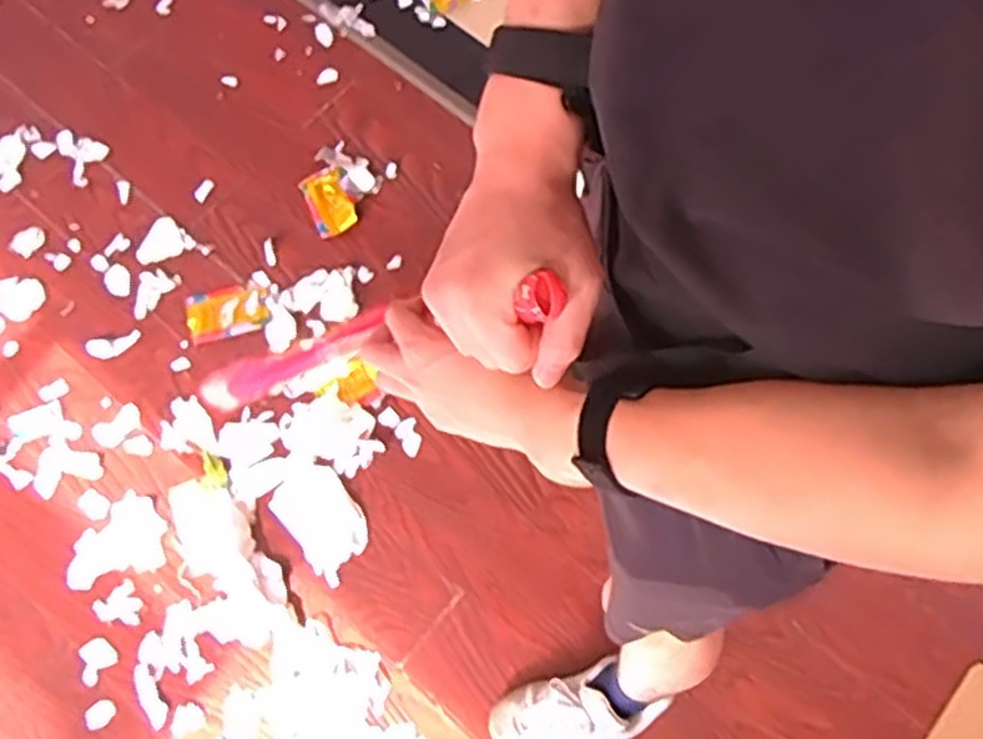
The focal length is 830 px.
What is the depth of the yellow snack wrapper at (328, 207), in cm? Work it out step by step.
Edge pixels: (316, 171), (344, 233)
Physical size ≈ 12.2 cm
Apparent size = √((344 - 316)² + (233 - 171)²) = 68 px
Depth = focal length · physical size / apparent size = 830 · 12.2 / 68 = 148.9 cm
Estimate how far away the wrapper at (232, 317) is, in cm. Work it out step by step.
Edge pixels: (186, 324), (267, 305)
Physical size ≈ 14.5 cm
Apparent size = √((267 - 186)² + (324 - 305)²) = 83 px
Depth = focal length · physical size / apparent size = 830 · 14.5 / 83 = 145.0 cm
